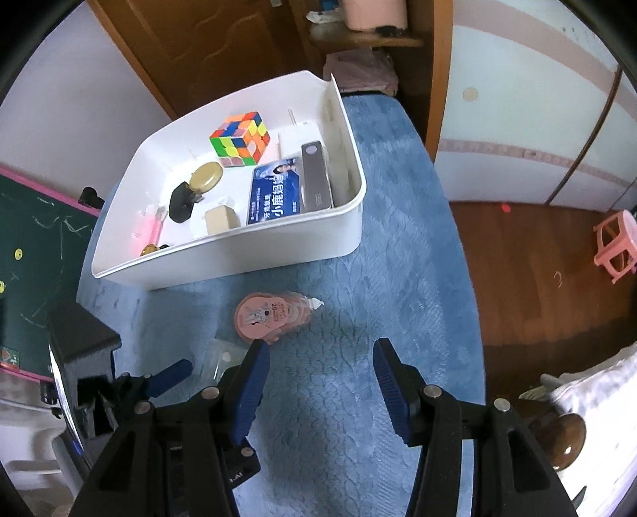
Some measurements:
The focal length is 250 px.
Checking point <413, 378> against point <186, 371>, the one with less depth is point <413, 378>.
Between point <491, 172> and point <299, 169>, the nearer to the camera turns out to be point <299, 169>.
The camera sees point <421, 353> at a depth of 0.185m.
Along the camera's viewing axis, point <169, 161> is 0.319m out.
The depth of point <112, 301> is 0.278m.
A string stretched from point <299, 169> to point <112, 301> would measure 0.340m.
